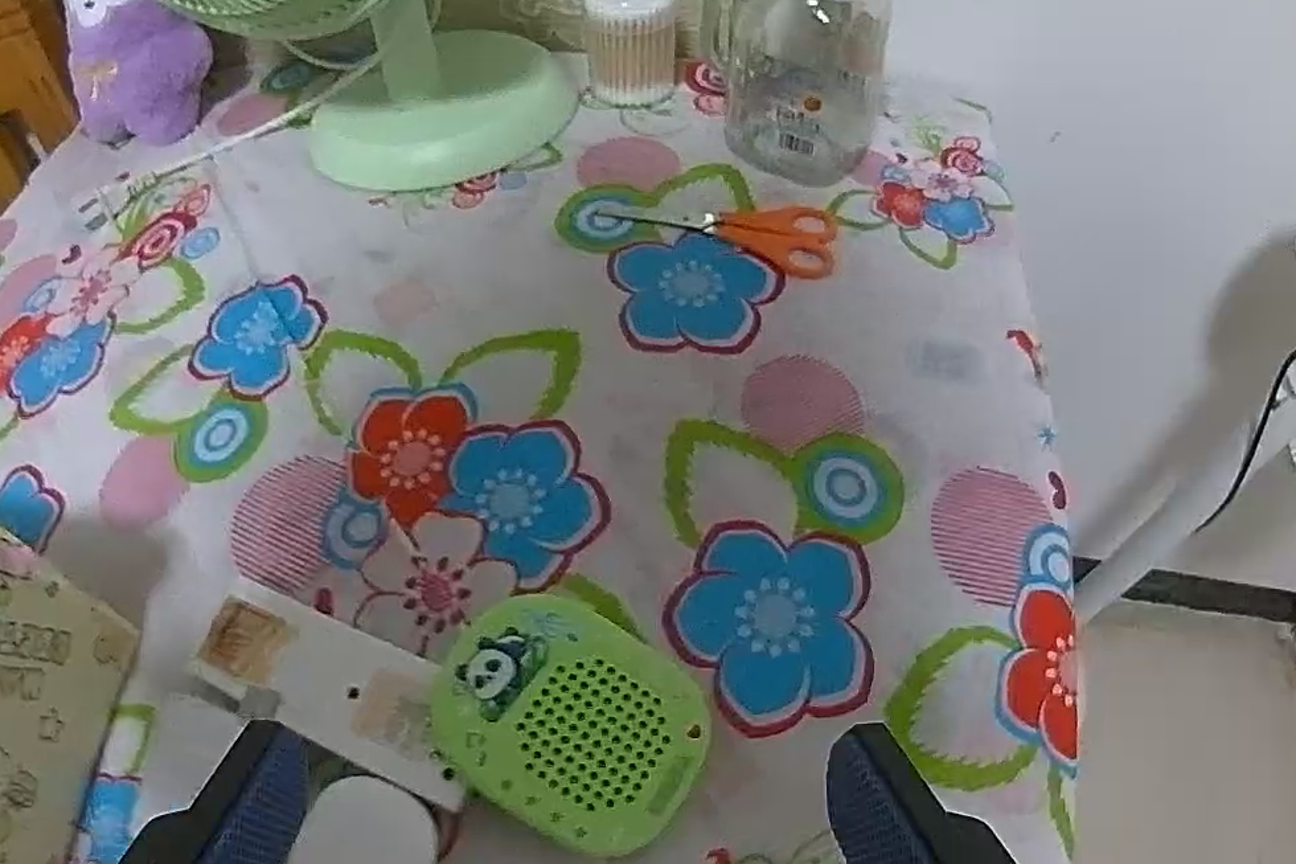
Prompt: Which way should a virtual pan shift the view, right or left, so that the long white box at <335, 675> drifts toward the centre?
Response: left

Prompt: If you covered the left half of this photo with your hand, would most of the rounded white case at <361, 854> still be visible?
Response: no

